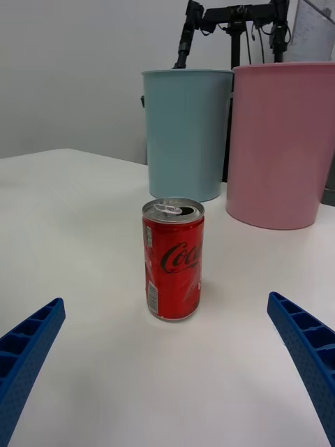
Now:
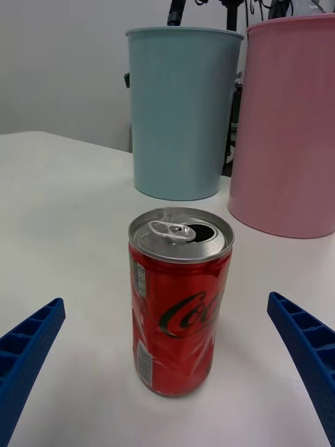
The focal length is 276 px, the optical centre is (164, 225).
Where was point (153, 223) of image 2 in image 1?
[156, 205]
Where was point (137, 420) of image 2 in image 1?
[148, 332]
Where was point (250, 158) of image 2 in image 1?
[239, 166]
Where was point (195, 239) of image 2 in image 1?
[181, 214]
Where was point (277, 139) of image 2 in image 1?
[257, 151]
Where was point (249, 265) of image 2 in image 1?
[236, 248]
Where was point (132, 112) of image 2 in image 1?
[147, 132]
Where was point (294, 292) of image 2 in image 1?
[268, 266]
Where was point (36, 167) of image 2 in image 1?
[69, 179]
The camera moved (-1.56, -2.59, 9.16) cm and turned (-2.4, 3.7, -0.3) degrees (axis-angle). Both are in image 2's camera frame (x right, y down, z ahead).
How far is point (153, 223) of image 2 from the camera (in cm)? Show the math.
Same point in image 1: (156, 205)
Lens distortion: small
With the camera's turn undone = (156, 205) rotated by (2.4, -3.7, 0.3) degrees = (138, 193)
Disparity in y = 193 - 223 = -30 px
Pixels from centre = 193 - 225 = -32 px
Depth = (focal length × move down - pixels from centre × move ahead) / disparity = (276 × (-2.59) - (-32) × 9.16) / (-30) = (-714.84 - (-293.12)) / (-30) = -421.72 / (-30) = 14.1 cm
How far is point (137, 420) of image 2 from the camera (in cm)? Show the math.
Same point in image 1: (148, 332)
Lens distortion: too large to triangulate
Depth by eye ≈ 15.3 cm
